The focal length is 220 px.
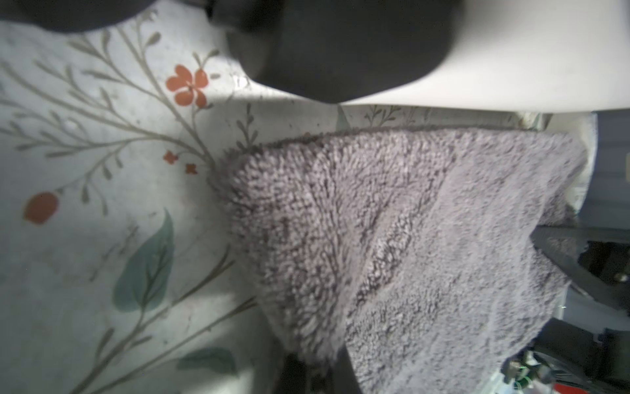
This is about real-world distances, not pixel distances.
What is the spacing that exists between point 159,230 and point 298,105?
0.224 ft

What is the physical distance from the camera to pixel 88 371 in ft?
0.224

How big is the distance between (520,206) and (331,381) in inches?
7.37

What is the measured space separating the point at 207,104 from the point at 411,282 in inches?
4.76

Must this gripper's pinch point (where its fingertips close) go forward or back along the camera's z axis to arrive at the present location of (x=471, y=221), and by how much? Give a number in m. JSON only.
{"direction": "forward", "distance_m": 0.039}

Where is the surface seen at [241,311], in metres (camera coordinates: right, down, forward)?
(-0.031, 0.045, 0.092)

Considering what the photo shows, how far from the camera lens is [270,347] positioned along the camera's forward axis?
0.102 metres

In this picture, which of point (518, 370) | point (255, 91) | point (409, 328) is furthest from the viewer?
point (518, 370)

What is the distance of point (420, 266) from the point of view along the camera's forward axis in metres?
0.117

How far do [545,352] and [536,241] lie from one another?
26.2cm

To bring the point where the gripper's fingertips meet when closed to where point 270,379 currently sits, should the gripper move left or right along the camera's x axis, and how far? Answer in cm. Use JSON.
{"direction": "left", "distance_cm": 2.0}

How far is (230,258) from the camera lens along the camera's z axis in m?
0.087

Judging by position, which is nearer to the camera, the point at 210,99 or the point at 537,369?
the point at 210,99

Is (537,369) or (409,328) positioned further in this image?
(537,369)

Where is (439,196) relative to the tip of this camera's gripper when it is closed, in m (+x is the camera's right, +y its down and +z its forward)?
(0.061, -0.051, 0.013)

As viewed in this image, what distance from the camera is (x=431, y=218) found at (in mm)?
110

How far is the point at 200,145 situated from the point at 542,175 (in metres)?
0.226

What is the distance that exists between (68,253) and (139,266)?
0.017 metres

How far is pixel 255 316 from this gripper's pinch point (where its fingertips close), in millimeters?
26

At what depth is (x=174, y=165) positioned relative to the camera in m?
0.074

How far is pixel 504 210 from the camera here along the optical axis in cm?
15.2

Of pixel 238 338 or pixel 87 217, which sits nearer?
pixel 87 217

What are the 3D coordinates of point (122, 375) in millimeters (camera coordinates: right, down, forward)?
(-64, 55, 73)

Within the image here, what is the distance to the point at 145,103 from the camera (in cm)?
6.8

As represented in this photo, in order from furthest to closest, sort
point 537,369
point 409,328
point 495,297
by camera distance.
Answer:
point 537,369 > point 495,297 > point 409,328

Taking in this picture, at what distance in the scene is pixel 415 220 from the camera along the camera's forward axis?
104mm

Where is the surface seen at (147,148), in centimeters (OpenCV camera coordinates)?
(-5.3, -1.4, 7.0)
